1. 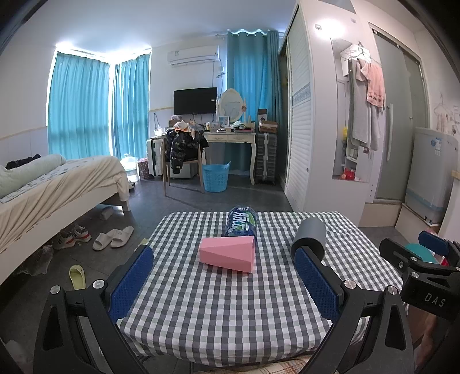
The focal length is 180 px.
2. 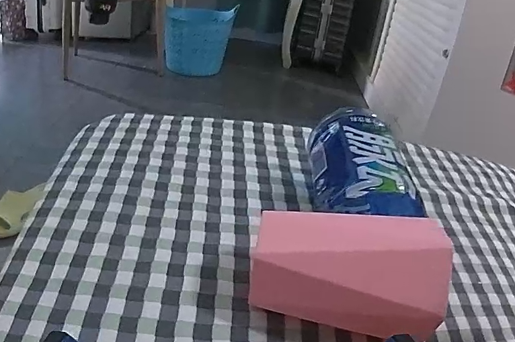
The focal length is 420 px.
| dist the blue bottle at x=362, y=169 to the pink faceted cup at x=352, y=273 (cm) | 7 |
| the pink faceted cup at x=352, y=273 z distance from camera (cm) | 18 |
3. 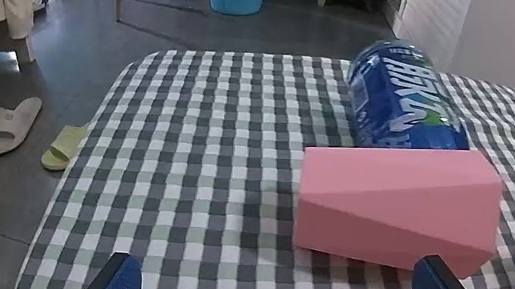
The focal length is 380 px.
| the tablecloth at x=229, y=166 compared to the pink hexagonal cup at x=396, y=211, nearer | pink hexagonal cup |
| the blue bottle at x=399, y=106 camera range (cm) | 20 |
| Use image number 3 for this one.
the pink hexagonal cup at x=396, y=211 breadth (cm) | 6 |
